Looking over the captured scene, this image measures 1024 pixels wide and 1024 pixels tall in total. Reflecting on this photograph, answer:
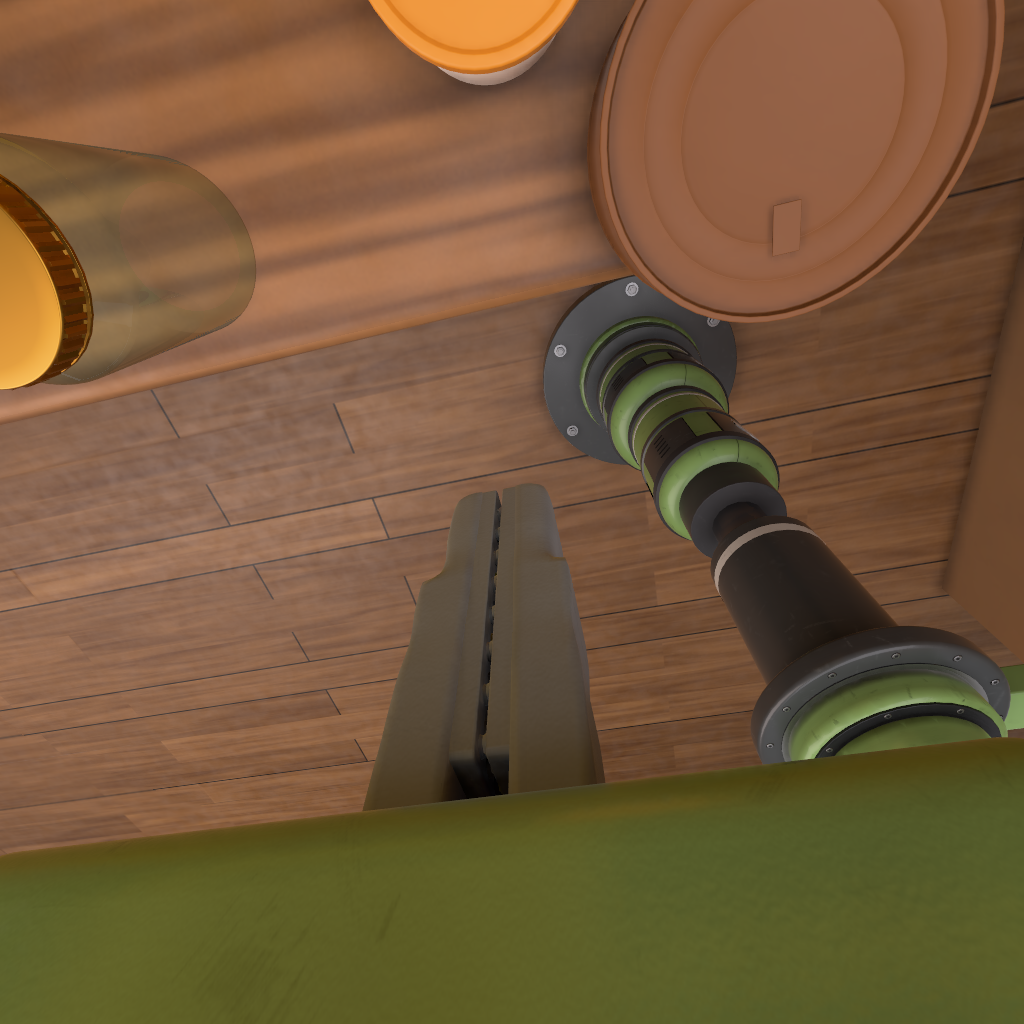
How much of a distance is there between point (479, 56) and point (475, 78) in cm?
5.6

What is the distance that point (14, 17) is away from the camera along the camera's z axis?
27.9 centimetres

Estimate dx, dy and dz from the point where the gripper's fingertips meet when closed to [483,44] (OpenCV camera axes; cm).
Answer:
(-1.2, -19.2, 7.6)

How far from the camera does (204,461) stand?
4.322ft

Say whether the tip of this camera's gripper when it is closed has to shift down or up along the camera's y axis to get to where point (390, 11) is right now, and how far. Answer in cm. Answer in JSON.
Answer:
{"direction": "up", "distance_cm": 20.1}

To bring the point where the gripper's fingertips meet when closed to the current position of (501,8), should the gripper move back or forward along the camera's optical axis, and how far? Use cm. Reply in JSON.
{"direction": "forward", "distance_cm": 7.0}

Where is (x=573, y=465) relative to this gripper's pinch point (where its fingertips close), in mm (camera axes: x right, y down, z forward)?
(154, -110, 1161)

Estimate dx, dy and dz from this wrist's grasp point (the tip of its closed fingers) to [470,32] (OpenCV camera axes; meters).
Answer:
(-0.017, -0.196, 0.074)

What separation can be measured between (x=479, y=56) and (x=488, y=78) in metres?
0.06

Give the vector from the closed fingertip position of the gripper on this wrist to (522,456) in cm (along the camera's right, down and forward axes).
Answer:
(2.6, -13.2, 115.1)

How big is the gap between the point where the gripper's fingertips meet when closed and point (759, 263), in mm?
230

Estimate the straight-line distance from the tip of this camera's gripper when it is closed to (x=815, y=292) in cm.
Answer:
24.9

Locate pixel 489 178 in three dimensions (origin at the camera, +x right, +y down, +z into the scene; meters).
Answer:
(-0.013, -0.199, 0.312)

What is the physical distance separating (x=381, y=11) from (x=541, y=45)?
0.07 m

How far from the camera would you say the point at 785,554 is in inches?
18.71

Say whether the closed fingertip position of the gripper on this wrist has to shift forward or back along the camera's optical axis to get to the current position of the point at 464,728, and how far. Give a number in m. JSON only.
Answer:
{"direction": "back", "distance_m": 0.078}

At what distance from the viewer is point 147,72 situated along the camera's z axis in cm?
29.0

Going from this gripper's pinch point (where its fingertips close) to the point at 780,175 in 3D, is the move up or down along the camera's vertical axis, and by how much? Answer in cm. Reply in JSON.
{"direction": "up", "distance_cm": 16.3}

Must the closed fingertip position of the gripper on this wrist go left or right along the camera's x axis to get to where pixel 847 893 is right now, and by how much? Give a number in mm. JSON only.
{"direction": "right", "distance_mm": 22}

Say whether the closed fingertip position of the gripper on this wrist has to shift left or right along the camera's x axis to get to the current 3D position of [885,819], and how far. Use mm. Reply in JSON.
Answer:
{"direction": "right", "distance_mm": 27}
